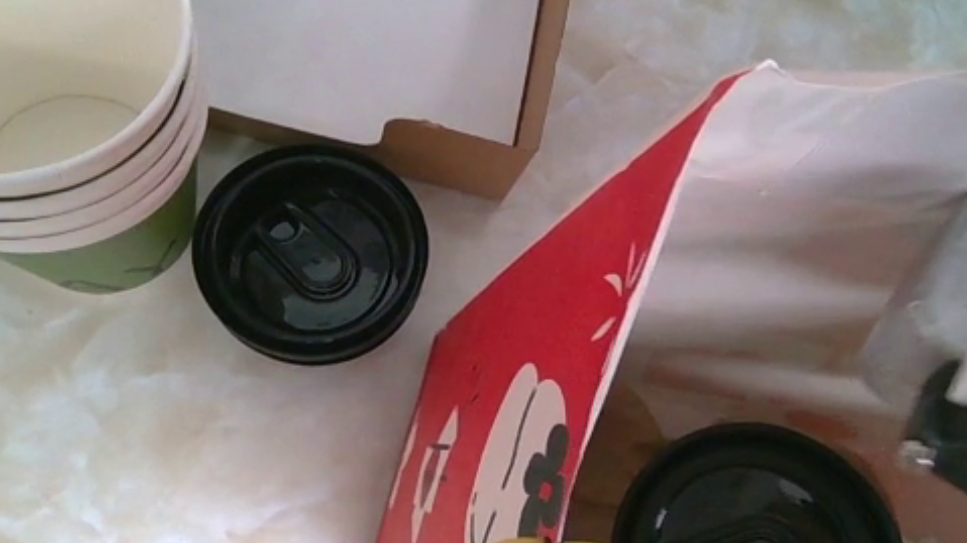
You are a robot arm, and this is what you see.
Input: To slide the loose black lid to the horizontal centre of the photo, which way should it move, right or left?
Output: Right.
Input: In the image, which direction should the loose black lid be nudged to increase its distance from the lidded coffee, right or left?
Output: Left.
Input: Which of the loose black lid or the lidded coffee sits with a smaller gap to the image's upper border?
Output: The loose black lid.
